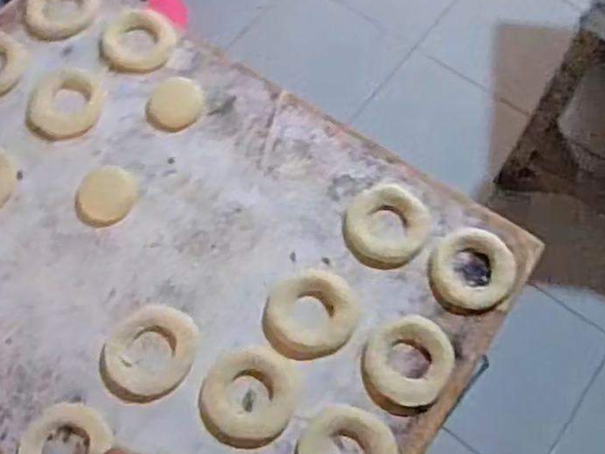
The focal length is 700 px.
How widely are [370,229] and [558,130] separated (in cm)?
107.8

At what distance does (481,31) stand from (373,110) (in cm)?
40.9

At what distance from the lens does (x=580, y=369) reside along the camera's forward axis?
154.0cm

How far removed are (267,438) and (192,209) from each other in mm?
216

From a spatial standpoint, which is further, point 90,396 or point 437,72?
point 437,72

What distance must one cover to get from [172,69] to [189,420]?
343 mm

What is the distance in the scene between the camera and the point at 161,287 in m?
0.61

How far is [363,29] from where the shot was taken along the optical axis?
192.8 centimetres

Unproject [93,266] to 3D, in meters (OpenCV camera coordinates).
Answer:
(-0.186, 0.035, 0.614)

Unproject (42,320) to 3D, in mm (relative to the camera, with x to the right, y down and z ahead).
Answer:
(-224, 81, 596)

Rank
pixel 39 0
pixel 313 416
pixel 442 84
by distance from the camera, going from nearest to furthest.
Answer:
pixel 313 416 → pixel 39 0 → pixel 442 84

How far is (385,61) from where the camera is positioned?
6.049ft

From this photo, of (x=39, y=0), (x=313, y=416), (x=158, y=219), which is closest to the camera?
(x=313, y=416)

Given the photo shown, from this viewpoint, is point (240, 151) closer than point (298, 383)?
No

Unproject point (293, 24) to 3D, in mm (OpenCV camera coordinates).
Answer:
(-24, -549, 1875)

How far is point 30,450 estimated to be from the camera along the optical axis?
554mm

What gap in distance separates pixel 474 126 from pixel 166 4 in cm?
88.8

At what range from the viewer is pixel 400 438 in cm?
56.5

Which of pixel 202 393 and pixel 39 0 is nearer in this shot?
pixel 202 393

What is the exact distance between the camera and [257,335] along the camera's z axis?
0.60 m

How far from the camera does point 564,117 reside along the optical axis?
1.54 metres

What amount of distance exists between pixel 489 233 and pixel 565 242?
1069 millimetres

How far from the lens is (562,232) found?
1604mm
